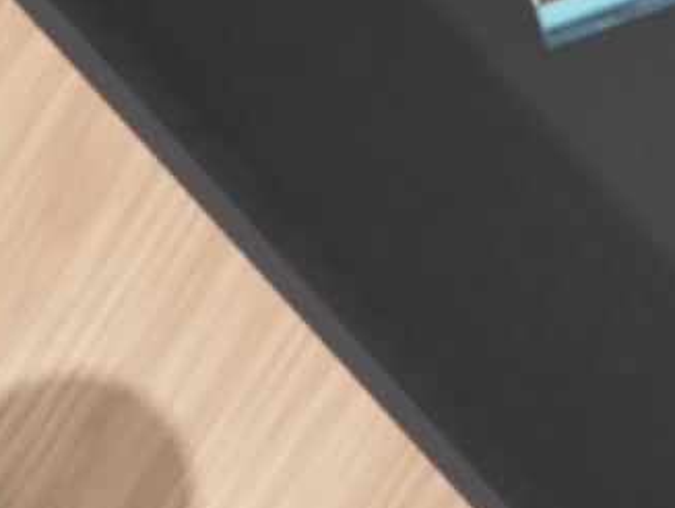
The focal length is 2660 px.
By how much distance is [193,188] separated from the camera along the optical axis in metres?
0.524

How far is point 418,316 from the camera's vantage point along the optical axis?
2.094ft

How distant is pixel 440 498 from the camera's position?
25.26 inches

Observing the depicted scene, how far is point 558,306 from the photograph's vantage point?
635 mm

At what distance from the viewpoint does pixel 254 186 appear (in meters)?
0.586

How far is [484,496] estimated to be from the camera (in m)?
0.521

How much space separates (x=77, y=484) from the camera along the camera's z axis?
649 mm
